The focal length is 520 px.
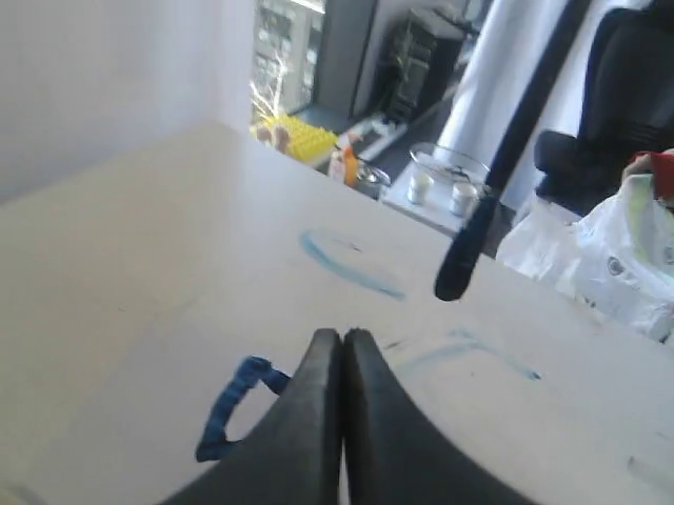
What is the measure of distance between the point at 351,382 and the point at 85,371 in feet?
1.48

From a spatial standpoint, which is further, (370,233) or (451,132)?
(451,132)

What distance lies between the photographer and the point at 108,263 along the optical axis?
0.59 meters

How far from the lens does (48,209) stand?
649 millimetres

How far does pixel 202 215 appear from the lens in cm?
69.6

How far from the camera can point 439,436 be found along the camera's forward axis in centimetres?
7.7

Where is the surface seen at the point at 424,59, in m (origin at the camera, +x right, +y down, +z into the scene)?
(0.470, -0.898, 2.756)

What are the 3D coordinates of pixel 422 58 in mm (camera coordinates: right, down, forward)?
(459, -904, 2758)

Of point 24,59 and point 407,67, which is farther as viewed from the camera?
point 407,67

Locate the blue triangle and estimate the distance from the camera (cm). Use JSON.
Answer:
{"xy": [226, 411], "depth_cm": 45.8}

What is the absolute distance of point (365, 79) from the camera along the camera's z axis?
8.445 feet

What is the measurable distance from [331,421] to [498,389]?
1.610ft

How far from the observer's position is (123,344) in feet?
1.64

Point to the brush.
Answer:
[496, 179]

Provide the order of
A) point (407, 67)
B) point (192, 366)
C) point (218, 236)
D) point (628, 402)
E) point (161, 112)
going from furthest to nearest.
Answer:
point (407, 67) → point (161, 112) → point (218, 236) → point (628, 402) → point (192, 366)

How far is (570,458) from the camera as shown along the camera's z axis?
0.47m

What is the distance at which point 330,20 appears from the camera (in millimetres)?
2388

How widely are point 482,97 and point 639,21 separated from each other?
32.37 inches

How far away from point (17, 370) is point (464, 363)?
423 mm
